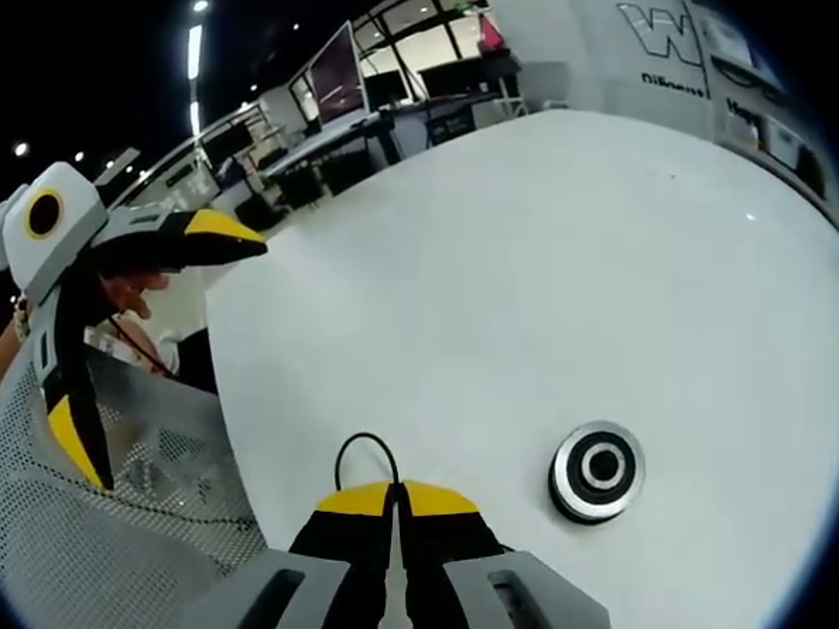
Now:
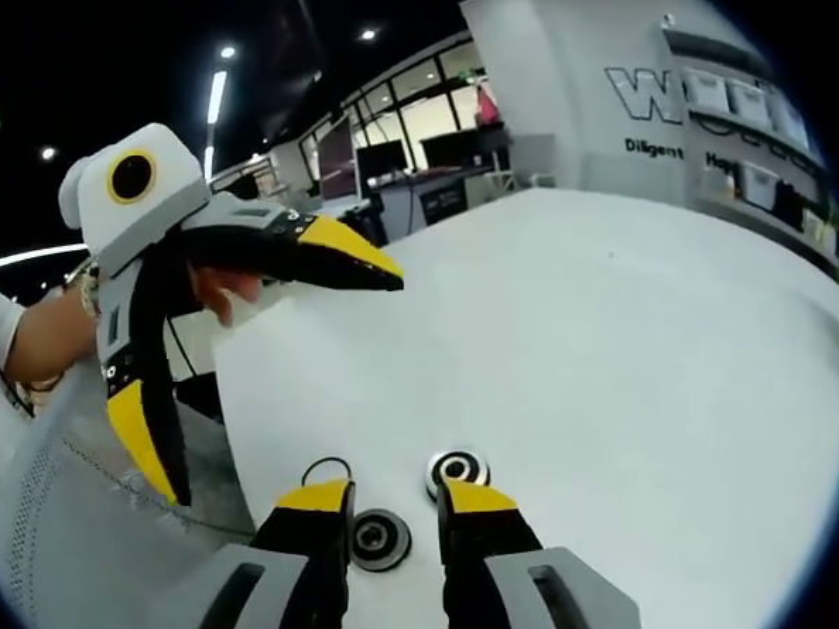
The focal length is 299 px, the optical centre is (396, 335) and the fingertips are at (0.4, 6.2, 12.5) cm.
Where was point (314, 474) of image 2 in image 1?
[347, 464]
